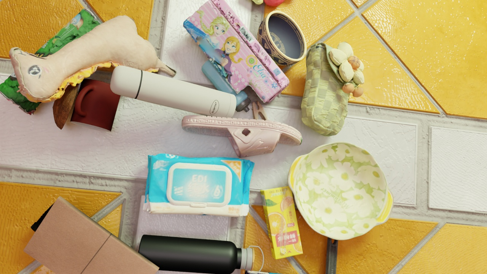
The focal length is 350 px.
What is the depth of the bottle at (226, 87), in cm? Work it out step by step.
Endpoints: (204, 62), (248, 110)
Physical size ≈ 13.4 cm
Apparent size = sqrt((248 - 204)^2 + (110 - 62)^2) = 65 px
Distance from the camera = focal length * physical size / apparent size = 350 * 13.4 / 65 = 72.2 cm
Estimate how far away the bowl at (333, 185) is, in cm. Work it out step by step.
Endpoints: (318, 146), (362, 234)
Physical size ≈ 19.9 cm
Apparent size = sqrt((362 - 318)^2 + (234 - 146)^2) = 98 px
Distance from the camera = focal length * physical size / apparent size = 350 * 19.9 / 98 = 71.1 cm
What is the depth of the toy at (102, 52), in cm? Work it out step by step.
Endpoints: (14, 73), (152, 45)
Physical size ≈ 24.9 cm
Apparent size = sqrt((152 - 14)^2 + (73 - 45)^2) = 141 px
Distance from the camera = focal length * physical size / apparent size = 350 * 24.9 / 141 = 61.8 cm
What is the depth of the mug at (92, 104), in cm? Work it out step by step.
Endpoints: (101, 81), (91, 125)
Physical size ≈ 8.4 cm
Apparent size = sqrt((101 - 91)^2 + (125 - 81)^2) = 45 px
Distance from the camera = focal length * physical size / apparent size = 350 * 8.4 / 45 = 65.3 cm
